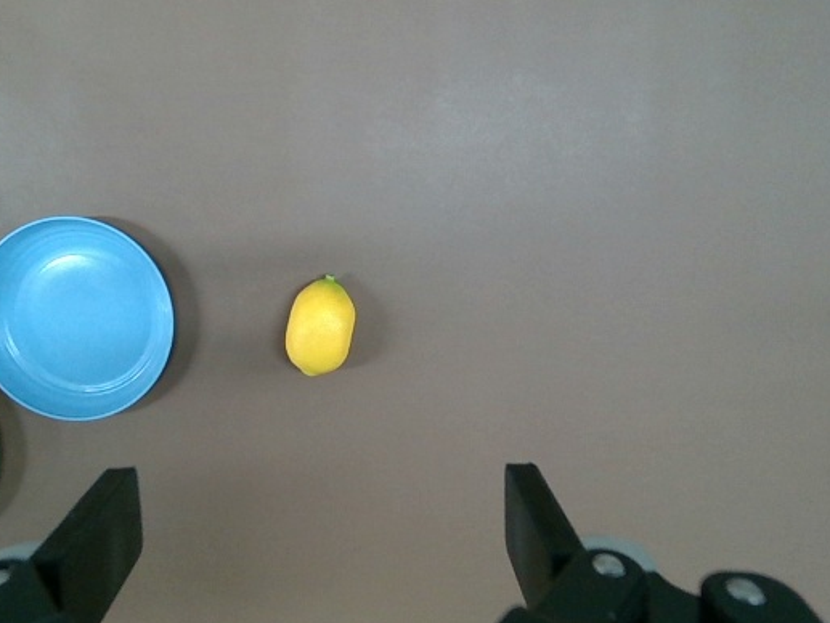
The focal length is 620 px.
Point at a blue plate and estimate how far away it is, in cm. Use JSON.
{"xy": [69, 309], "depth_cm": 60.7}
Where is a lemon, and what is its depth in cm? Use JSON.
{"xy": [320, 326], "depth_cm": 54.8}
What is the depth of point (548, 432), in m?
0.608
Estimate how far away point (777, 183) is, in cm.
57.8
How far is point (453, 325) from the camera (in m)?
0.603
